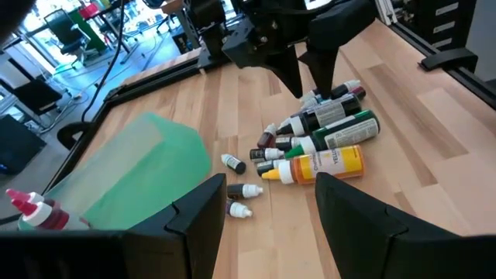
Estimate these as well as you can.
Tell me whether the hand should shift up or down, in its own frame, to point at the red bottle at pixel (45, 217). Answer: down
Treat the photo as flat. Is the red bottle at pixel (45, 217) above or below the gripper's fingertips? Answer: below
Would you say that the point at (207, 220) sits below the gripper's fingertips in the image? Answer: yes
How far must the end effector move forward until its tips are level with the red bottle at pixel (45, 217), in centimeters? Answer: 16.6 centimeters
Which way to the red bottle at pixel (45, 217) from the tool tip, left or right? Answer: left
